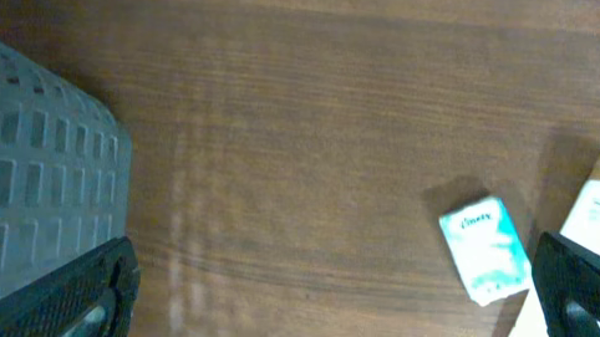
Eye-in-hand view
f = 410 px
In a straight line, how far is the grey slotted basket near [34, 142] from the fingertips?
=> 25.6 centimeters
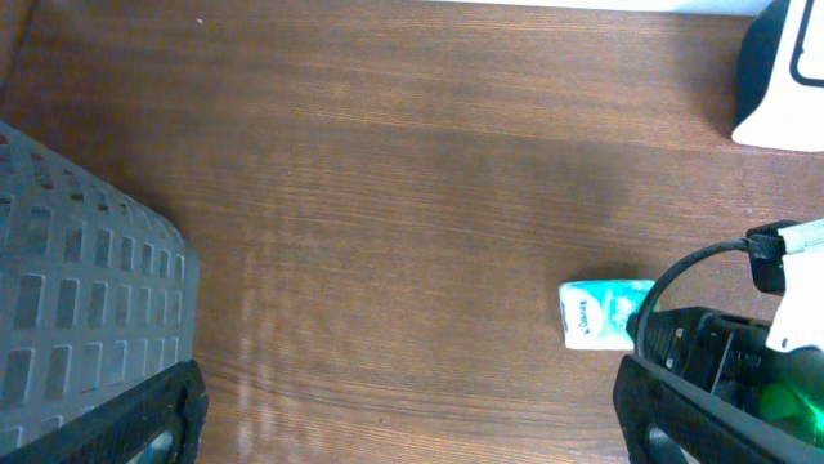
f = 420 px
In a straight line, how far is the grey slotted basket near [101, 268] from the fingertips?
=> 25.8 centimeters
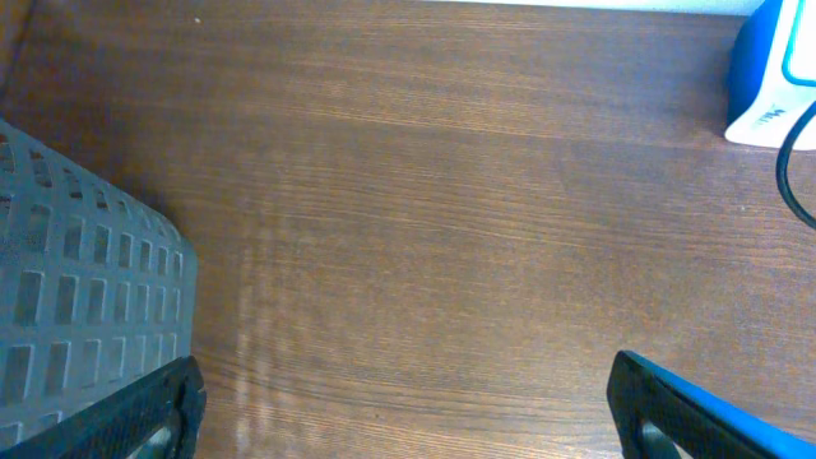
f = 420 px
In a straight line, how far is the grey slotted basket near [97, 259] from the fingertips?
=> 25.6 centimeters
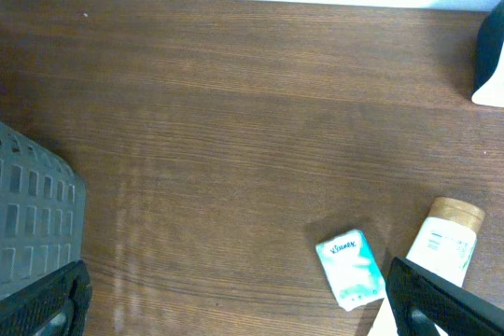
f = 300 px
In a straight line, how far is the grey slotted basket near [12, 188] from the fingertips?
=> 25.6 centimeters
